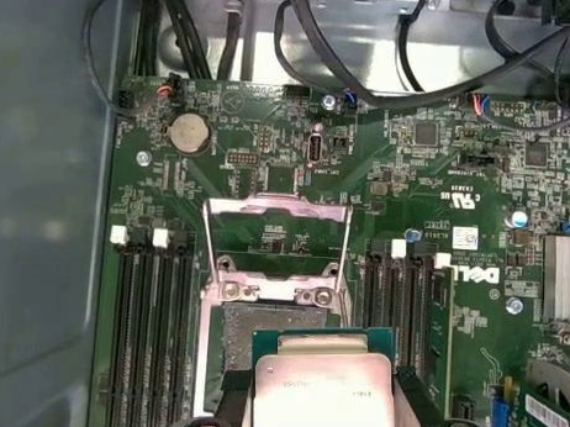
The range from the camera to the motherboard at (274, 153) is 0.255m.
Looking through the camera, pixel (396, 317) is about 0.245m away.
The cpu cover at (275, 205) sits 0.244m from the camera.
